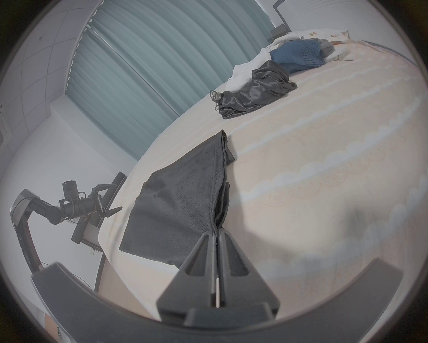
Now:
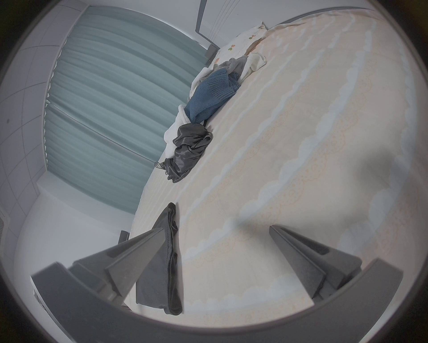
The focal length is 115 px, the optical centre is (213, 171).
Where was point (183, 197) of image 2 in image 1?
[253, 126]
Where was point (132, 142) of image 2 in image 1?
[163, 87]
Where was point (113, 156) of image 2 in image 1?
[137, 95]
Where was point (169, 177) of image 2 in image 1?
[223, 111]
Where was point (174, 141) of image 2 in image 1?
[254, 71]
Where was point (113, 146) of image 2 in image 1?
[142, 85]
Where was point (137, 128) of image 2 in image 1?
[174, 74]
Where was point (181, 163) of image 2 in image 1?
[257, 94]
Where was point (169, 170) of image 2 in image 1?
[231, 101]
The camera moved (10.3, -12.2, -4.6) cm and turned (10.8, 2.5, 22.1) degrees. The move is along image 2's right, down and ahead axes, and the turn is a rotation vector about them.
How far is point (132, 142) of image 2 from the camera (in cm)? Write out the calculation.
In image 1: (163, 87)
Lens distortion: too large to triangulate
Depth ≈ 144.0 cm
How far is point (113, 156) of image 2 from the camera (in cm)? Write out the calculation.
In image 1: (137, 95)
Lens distortion: too large to triangulate
Depth ≈ 145.8 cm
